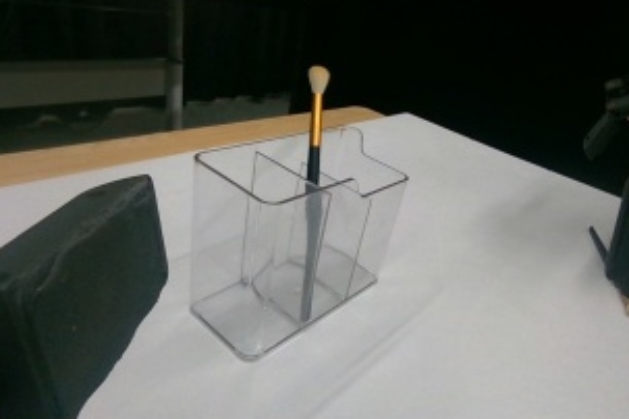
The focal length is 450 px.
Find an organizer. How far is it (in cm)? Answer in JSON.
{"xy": [291, 235], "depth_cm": 22.3}
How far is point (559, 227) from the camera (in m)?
0.495
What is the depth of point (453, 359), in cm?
28.3
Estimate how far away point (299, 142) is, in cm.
29.4
